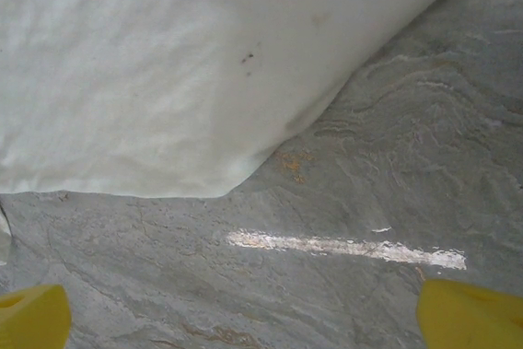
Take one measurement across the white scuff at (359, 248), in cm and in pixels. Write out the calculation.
Physical size ≈ 10.7 cm
Edges: (228, 235), (465, 259)
Size in pixels = √((465 - 228)² + (259 - 235)²) = 238 px
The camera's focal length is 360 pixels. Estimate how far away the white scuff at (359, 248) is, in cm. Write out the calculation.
Distance = focal length × physical size / size in pixels = 360 × 10.7 / 238 = 16.2 cm
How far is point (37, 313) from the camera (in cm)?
8.1
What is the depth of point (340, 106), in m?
0.145
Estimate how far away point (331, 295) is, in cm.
17.0
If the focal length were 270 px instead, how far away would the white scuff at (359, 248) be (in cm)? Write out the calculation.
Distance = focal length × physical size / size in pixels = 270 × 10.7 / 238 = 12.1 cm
